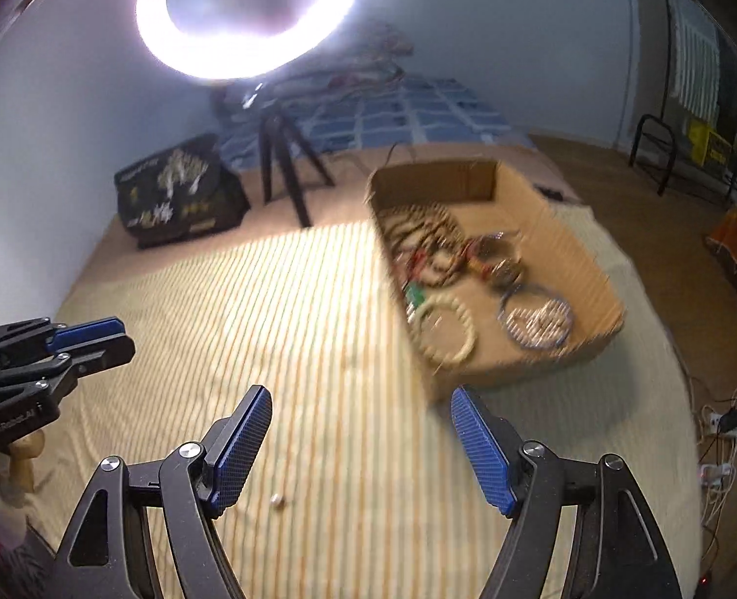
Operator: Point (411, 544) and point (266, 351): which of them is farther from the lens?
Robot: Point (266, 351).
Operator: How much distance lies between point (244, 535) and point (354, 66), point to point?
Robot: Approx. 121.7 centimeters.
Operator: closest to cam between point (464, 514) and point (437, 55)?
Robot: Point (464, 514).
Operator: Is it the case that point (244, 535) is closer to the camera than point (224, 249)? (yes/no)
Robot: Yes.
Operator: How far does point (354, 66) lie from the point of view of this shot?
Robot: Approx. 83.9 centimeters.
